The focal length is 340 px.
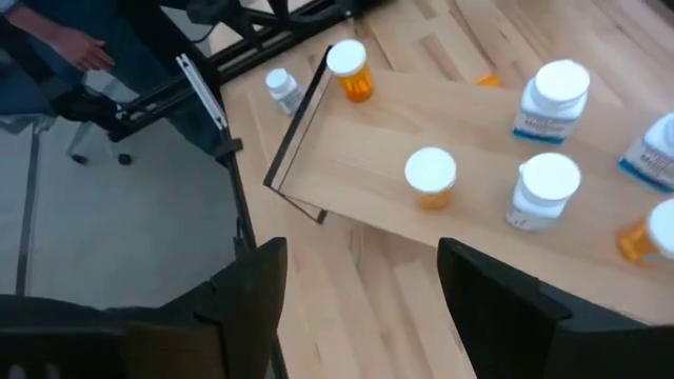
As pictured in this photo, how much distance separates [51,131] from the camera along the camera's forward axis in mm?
2105

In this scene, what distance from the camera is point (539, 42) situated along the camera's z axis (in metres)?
0.545

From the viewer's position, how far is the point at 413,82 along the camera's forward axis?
1.383ft

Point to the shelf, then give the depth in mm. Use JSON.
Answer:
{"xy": [363, 153], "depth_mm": 410}

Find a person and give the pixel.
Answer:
[63,47]

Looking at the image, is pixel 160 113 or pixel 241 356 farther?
pixel 160 113

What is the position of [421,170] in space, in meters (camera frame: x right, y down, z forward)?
(0.079, -0.019, 0.309)

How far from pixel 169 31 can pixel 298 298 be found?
0.516 metres

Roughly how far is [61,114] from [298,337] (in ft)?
2.005

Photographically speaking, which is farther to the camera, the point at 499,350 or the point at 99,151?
the point at 99,151

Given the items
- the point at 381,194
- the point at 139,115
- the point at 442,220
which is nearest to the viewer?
the point at 442,220

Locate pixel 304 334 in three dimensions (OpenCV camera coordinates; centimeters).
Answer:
(-4.4, 21.2, 50.5)

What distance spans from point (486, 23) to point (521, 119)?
0.346 meters

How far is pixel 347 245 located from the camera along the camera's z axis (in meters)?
0.531

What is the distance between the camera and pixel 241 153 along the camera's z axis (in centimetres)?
65.6

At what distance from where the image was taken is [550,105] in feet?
0.955

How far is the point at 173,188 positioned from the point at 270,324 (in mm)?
1733

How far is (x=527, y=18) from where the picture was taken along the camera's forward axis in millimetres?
566

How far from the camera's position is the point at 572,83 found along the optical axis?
0.918 feet
